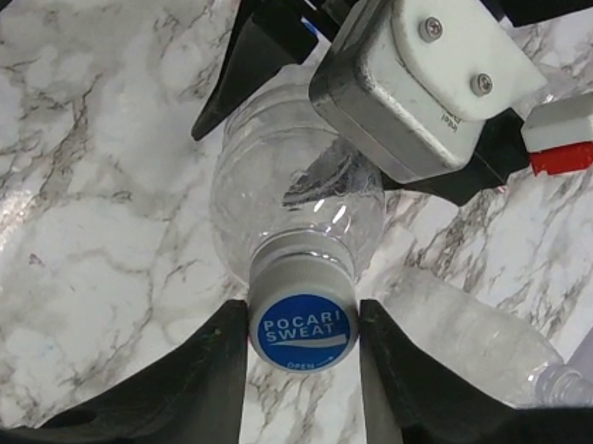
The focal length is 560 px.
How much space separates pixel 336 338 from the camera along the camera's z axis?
5.70 inches

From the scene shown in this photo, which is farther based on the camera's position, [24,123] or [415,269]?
[415,269]

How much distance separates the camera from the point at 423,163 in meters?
0.146

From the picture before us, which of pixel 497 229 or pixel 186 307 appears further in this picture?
pixel 497 229

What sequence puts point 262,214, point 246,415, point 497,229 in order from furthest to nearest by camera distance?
point 497,229
point 246,415
point 262,214

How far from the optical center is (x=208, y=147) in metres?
0.408

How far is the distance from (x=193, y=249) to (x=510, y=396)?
254 millimetres

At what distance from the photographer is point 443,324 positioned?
0.430 meters

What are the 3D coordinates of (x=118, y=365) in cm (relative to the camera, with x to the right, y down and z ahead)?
(-13.2, 10.7, 41.4)

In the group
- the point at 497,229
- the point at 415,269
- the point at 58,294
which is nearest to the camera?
the point at 58,294

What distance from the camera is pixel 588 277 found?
2.255ft

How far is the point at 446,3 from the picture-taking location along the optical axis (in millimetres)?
136

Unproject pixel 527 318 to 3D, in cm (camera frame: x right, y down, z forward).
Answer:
(27.5, 11.5, 64.4)

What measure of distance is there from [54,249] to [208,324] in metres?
0.284

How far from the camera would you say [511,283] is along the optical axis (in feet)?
2.017

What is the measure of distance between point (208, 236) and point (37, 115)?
5.58 inches

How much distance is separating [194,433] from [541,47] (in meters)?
0.566

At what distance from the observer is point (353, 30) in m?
0.144

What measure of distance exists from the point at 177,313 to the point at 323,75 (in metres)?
0.320

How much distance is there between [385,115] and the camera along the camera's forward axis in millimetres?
136

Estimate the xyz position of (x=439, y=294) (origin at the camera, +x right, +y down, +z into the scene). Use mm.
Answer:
(120, 61, 459)

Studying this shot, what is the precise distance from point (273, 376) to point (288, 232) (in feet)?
1.145

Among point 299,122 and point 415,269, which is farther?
point 415,269
